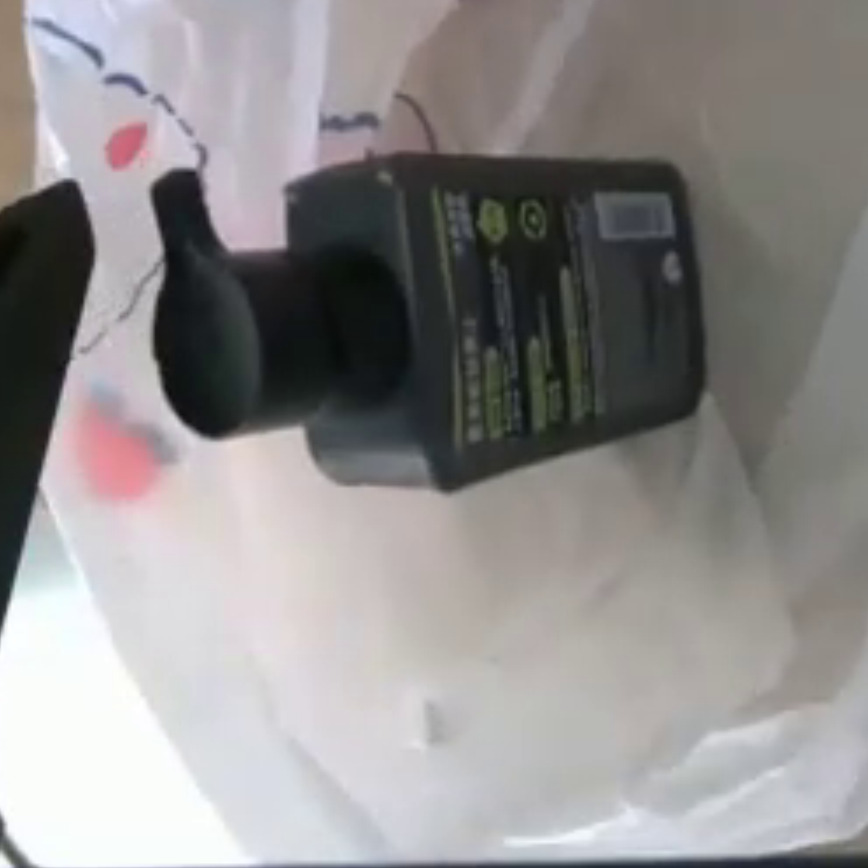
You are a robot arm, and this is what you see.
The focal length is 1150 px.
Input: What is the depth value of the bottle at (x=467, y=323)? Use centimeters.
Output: About 21 cm from the camera.
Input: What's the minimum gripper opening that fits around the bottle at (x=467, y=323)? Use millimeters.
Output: About 60 mm, judging by the image.
